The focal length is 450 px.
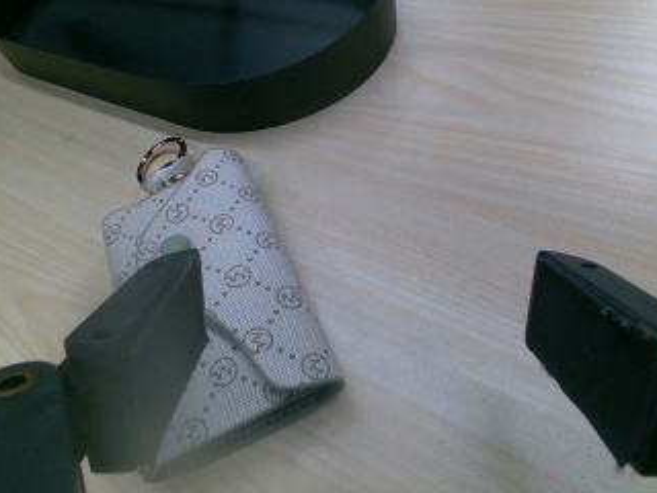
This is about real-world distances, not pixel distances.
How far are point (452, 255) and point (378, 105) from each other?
8.8 centimetres

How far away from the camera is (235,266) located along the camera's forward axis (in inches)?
5.77

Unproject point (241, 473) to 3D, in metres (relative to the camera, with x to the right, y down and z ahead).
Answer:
(-0.027, 0.070, 0.137)

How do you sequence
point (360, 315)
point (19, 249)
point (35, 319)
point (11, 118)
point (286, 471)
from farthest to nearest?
point (11, 118) > point (19, 249) > point (35, 319) > point (360, 315) > point (286, 471)

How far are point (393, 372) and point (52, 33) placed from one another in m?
0.332

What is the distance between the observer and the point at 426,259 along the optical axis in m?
0.165

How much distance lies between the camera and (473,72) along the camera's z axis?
21.3cm

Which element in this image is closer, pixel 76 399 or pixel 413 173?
pixel 76 399

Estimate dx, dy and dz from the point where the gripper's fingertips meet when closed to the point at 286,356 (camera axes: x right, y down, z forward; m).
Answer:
(-0.020, 0.025, 0.015)

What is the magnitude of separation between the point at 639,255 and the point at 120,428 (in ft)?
0.531

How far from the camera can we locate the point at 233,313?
0.445ft

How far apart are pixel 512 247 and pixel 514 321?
0.093 feet

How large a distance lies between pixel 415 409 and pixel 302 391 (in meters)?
0.037

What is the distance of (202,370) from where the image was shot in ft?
0.440

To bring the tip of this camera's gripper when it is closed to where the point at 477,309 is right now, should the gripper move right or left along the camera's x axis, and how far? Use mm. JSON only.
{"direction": "right", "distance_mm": 42}

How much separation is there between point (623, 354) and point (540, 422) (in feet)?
0.235

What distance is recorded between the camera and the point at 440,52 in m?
0.225

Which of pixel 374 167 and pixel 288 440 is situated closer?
pixel 288 440

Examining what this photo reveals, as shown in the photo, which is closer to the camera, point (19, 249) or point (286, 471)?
point (286, 471)

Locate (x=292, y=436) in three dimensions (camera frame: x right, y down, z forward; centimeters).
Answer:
(-1.1, 6.0, 14.0)

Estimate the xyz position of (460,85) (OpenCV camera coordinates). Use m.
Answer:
(0.062, -0.076, 0.210)

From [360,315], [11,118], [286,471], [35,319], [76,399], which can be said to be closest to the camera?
[76,399]

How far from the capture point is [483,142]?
0.189 m

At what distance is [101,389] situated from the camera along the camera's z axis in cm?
6.4

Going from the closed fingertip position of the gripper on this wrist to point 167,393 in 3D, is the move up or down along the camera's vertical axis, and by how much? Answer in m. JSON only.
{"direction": "down", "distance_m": 0.020}

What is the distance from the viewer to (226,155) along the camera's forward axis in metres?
0.181

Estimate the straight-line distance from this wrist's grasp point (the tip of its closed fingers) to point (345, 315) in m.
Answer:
0.050
